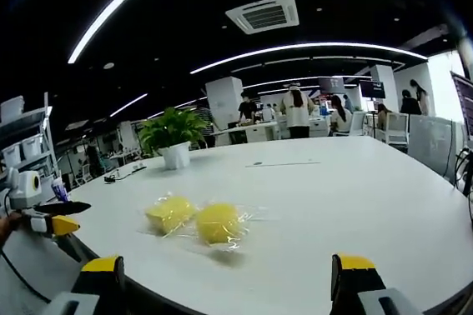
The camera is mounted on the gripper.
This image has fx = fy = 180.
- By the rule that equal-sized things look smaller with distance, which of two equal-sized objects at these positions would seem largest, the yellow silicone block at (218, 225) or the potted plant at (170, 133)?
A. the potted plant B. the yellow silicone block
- B.
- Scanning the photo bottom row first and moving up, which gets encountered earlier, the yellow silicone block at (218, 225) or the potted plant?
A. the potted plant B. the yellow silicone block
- B.
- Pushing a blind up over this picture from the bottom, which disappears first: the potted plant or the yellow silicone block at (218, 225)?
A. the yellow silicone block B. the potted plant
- A.
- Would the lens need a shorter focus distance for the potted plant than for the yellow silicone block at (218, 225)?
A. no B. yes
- A.
